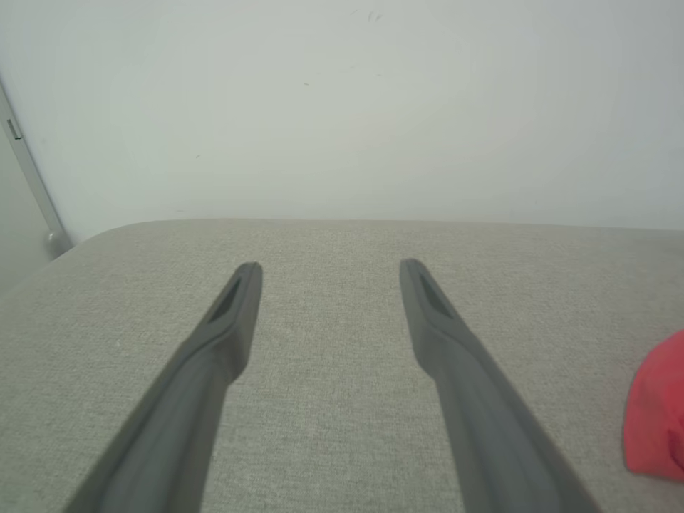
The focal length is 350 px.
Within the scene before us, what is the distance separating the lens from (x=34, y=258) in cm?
68.9

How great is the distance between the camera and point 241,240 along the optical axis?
430 mm

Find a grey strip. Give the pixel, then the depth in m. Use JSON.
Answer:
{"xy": [13, 135], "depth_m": 0.626}

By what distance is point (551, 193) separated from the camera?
0.618 m

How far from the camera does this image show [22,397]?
0.784ft

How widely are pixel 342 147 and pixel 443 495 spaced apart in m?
0.534

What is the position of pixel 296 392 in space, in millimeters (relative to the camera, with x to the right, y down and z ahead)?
(-30, 90, 234)

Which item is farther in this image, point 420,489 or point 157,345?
point 157,345

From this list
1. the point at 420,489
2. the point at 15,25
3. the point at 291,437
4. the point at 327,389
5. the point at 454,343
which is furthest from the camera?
the point at 15,25

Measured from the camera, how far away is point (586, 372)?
239 millimetres

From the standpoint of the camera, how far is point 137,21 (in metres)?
0.533

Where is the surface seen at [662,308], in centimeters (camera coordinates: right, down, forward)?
(27.9, 4.6, 29.2)

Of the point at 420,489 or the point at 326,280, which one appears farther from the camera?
the point at 326,280

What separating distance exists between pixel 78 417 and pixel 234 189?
1.653ft

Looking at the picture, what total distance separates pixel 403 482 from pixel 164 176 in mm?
670

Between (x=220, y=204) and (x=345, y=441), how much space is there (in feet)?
1.900

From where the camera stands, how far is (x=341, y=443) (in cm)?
20.5

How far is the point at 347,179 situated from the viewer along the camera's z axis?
0.637m
